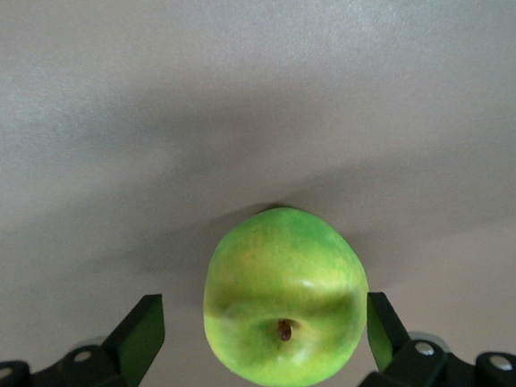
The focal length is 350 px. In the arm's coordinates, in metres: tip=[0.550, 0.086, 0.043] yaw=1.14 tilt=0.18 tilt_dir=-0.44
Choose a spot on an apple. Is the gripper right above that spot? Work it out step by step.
Apple: at (284, 293)
Going straight down, the gripper lands at: (265, 299)
Error right in the picture ≈ 0.010 m
Error up in the picture ≈ 0.018 m
Picture right, in the arm's axes = (cos(yaw), sin(yaw)) = (cos(1.14), sin(1.14)) = (0.418, 0.909)
Picture up, in the arm's axes = (-sin(yaw), cos(yaw)) = (-0.909, 0.418)
Move = error right × picture right + error up × picture up = 0.010 × (0.418, 0.909) + 0.018 × (-0.909, 0.418) = (-0.012, 0.017) m
New position = tip + move = (0.550, 0.086) + (-0.012, 0.017) = (0.538, 0.103) m
Distance to move = √((-0.012)² + 0.017²) = 0.021 m
Lined up (within 0.02 m)? 0.021 ≥ 0.02, so no
